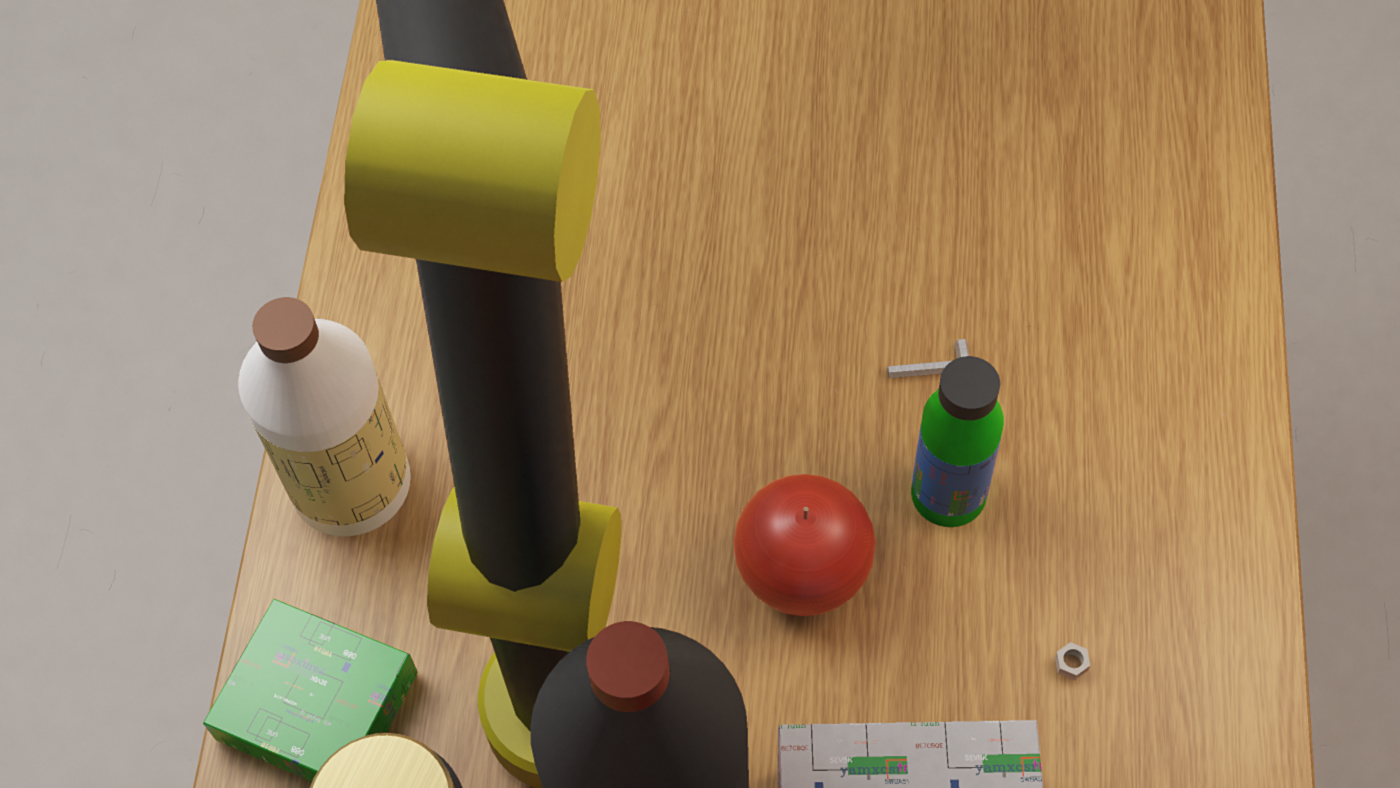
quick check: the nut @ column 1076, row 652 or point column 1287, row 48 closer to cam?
The nut @ column 1076, row 652.

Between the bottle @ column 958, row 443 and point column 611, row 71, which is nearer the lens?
The bottle @ column 958, row 443.

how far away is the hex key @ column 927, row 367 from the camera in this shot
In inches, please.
About 44.3 inches.

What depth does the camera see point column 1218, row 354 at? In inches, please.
About 44.5 inches.

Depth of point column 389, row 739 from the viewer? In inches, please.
About 36.0 inches.

